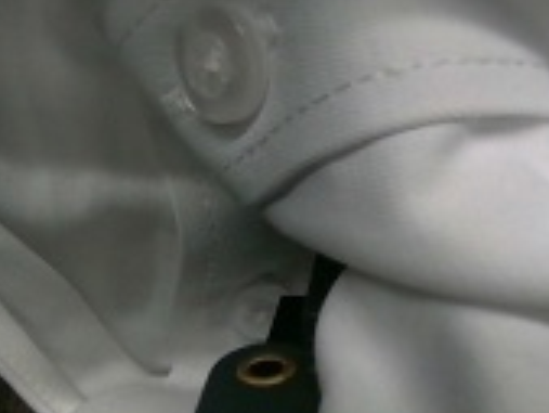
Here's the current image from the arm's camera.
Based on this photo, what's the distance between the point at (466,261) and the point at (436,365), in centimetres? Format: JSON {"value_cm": 1.0}
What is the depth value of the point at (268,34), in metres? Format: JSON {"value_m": 0.073}
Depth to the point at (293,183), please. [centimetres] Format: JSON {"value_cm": 7.4}
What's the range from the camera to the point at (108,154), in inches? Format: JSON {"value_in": 3.8}
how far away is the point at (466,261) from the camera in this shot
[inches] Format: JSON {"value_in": 2.6}
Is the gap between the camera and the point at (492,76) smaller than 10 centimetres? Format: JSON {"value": true}
